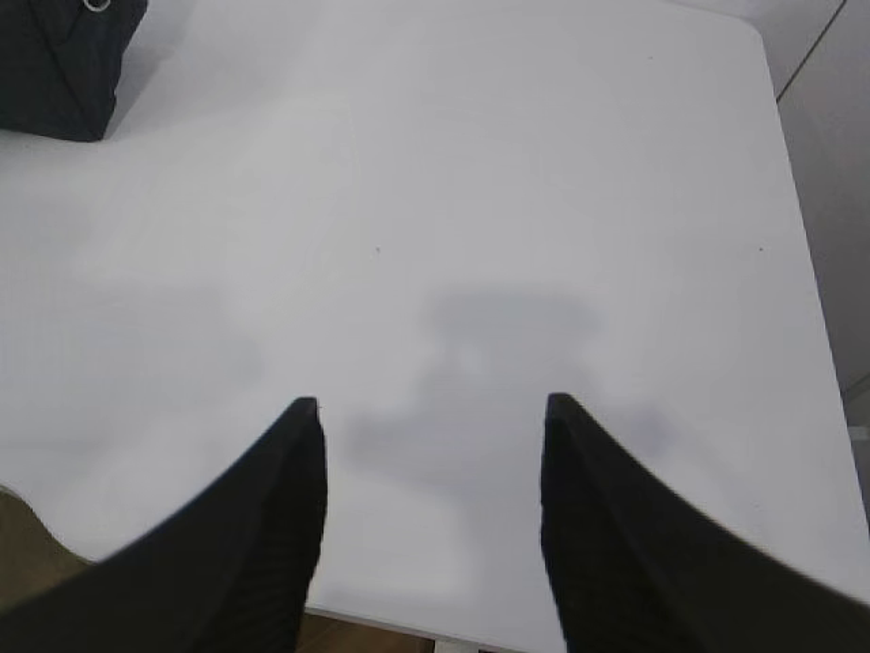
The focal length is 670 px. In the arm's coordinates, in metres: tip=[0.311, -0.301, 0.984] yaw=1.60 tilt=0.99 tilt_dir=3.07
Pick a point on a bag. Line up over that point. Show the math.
Bag: at (61, 46)
Going straight down, the gripper lands at: (347, 612)
Offset right in the picture ≈ -0.184 m
Offset up in the picture ≈ 0.291 m
Picture right, in the arm's axes = (cos(yaw), sin(yaw)) = (cos(1.60), sin(1.60)) = (-0.029, 1.000)
Picture up, in the arm's axes = (-sin(yaw), cos(yaw)) = (-1.000, -0.029)
Move = offset right × picture right + offset up × picture up = -0.184 × (-0.029, 1.000) + 0.291 × (-1.000, -0.029) = (-0.286, -0.192) m
Target = tip + move = (0.311, -0.301) + (-0.286, -0.192) = (0.025, -0.493) m
Length of the move = √((-0.286)² + (-0.192)²) = 0.344 m
Already lined up (within 0.02 m)? 0.344 ≥ 0.02, so no
